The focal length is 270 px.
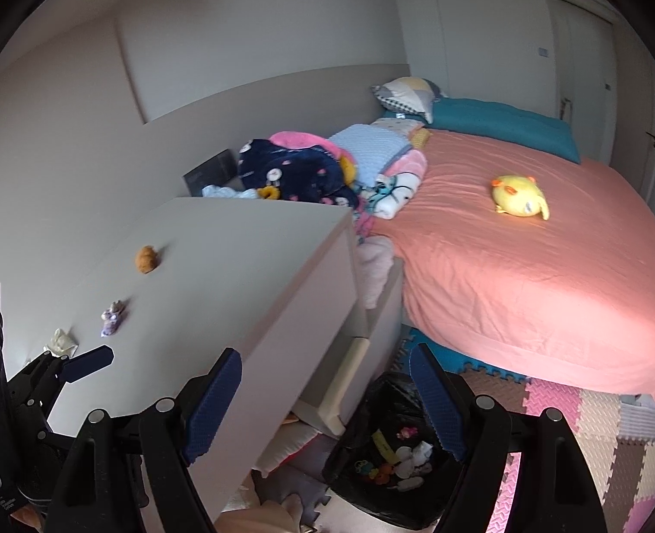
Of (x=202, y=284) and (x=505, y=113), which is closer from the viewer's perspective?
(x=202, y=284)

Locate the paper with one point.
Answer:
(62, 341)

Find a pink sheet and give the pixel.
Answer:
(519,267)

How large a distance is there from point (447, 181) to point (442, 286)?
1.558ft

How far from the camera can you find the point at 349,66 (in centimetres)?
114.9

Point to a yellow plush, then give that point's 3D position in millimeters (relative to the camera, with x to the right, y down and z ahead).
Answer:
(519,201), at (624, -222, 679)

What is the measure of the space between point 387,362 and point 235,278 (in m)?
0.746

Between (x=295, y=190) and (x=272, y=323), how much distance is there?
1.308ft

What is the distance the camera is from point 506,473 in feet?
1.677

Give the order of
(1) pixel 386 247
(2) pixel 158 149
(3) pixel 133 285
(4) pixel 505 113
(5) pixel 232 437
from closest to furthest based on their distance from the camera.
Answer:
(5) pixel 232 437 → (3) pixel 133 285 → (2) pixel 158 149 → (1) pixel 386 247 → (4) pixel 505 113

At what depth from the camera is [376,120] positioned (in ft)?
4.757

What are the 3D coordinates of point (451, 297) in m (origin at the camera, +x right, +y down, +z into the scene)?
(0.363, 0.087, 0.714)

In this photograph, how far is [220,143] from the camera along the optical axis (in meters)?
0.670

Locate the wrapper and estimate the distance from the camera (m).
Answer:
(112,318), 0.269 m

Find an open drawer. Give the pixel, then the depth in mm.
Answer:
(347, 378), 512 mm

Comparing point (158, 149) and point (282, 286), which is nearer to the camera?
point (282, 286)

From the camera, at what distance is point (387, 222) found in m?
0.779

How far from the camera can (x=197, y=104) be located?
56.4 centimetres

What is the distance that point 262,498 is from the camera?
621 mm

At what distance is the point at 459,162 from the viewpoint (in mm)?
1073

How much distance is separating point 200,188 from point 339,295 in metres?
0.516

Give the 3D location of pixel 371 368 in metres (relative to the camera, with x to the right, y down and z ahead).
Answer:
(0.121, 0.277, 0.681)
